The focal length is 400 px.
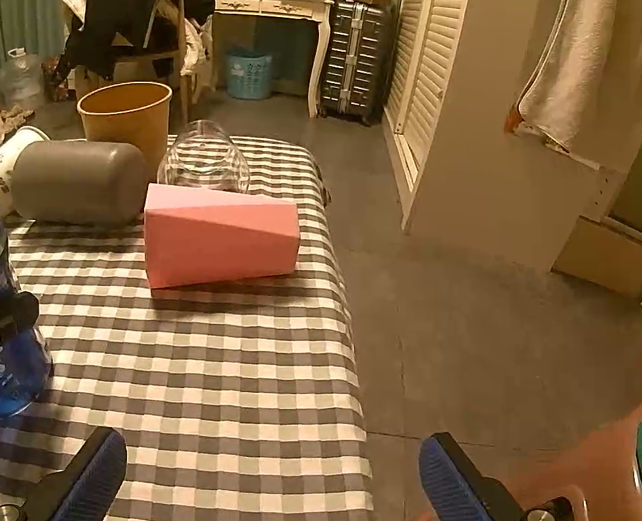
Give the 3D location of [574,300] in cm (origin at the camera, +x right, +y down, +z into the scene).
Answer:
(94.4, 10.7, 128.0)

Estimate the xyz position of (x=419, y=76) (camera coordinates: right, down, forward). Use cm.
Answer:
(47.1, -86.4, 171.3)

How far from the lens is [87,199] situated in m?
0.264

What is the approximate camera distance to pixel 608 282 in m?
1.371

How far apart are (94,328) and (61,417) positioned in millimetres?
64

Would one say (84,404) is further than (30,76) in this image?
No

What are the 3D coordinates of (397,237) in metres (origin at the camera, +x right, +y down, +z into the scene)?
(0.257, -0.079, 1.346)

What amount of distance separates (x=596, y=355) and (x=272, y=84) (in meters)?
2.308

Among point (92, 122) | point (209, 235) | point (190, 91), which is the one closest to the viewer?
point (209, 235)

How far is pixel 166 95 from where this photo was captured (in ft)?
1.117

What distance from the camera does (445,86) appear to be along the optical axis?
105.9 cm

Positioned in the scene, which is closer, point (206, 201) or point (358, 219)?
point (206, 201)

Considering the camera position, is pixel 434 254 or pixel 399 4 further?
pixel 399 4

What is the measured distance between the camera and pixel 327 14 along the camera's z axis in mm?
1899

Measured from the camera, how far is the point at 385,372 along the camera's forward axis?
0.890 metres

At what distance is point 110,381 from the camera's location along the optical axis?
7.54 inches

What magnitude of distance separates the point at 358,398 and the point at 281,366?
0.047 metres

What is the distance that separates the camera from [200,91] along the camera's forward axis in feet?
7.315

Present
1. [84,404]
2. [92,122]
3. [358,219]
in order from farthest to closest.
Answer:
[358,219]
[92,122]
[84,404]

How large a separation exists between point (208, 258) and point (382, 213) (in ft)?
4.154

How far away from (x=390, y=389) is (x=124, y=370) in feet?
2.434

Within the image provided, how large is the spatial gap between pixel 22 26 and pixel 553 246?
384.9 cm

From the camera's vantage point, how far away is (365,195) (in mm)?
1547
